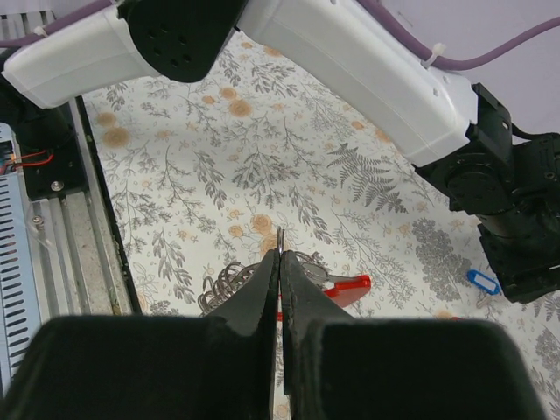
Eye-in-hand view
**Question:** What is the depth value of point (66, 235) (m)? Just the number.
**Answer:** 0.425

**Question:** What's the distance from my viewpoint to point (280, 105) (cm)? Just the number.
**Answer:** 60.4

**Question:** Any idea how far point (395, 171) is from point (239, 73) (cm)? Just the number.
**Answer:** 33.1

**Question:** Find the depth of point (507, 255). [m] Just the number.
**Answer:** 0.367

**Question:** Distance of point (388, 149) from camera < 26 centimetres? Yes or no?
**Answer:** No

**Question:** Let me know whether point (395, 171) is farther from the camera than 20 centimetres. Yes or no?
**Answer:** Yes

